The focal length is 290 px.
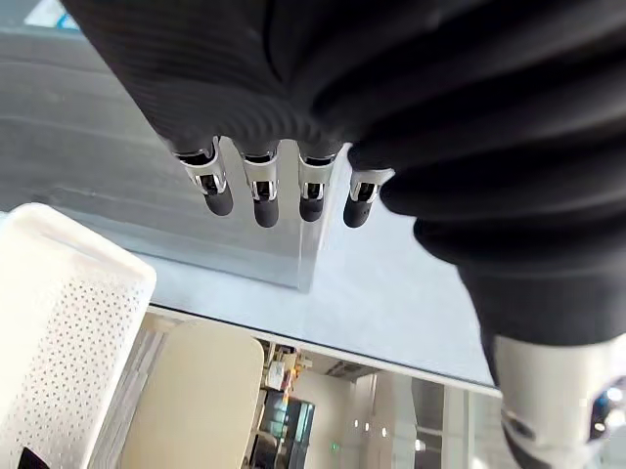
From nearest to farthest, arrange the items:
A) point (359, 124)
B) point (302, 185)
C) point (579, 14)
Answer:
point (579, 14), point (359, 124), point (302, 185)

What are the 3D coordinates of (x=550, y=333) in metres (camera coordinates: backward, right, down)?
(-0.069, 0.053, 0.021)

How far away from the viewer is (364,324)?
719 millimetres

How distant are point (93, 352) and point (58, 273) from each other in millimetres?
124

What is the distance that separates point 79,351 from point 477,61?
566 millimetres

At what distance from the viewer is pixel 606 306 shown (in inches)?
2.54

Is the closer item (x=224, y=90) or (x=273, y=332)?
(x=224, y=90)

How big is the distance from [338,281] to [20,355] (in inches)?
22.42

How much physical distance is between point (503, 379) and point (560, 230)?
6.6cm

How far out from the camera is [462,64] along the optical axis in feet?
0.174

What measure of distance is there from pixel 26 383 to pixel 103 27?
53.6 cm

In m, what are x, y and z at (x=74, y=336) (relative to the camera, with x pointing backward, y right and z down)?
(-0.431, -0.358, 0.135)

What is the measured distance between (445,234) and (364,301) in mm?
681

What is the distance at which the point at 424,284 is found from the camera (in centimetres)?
75.1

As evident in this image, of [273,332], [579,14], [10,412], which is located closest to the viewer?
[579,14]

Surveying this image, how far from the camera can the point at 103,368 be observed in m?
0.432

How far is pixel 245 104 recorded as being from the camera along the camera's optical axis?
0.085 meters

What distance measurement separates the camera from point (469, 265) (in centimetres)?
6.9

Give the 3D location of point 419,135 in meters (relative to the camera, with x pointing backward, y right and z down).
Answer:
(-0.063, 0.021, -0.023)

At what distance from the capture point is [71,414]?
415 mm

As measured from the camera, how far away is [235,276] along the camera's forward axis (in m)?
0.768

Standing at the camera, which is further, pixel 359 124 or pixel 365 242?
pixel 365 242

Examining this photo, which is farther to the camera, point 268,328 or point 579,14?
point 268,328
